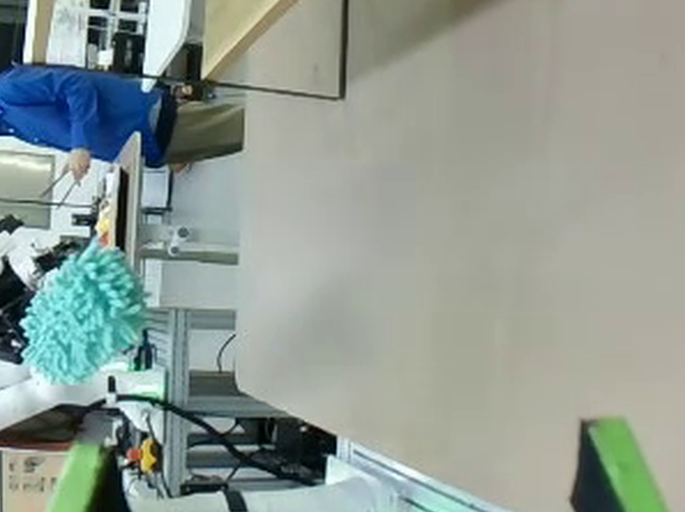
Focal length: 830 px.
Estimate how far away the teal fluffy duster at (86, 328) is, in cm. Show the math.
Physical size ≈ 10.3 cm
Edges: (52, 276), (108, 360)
Apparent size = √((108 - 52)² + (360 - 276)²) = 101 px
Distance from the camera = focal length · physical size / apparent size = 830 · 10.3 / 101 = 84.6 cm
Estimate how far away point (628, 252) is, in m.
0.462
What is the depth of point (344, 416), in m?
0.855
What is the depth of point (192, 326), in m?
2.586
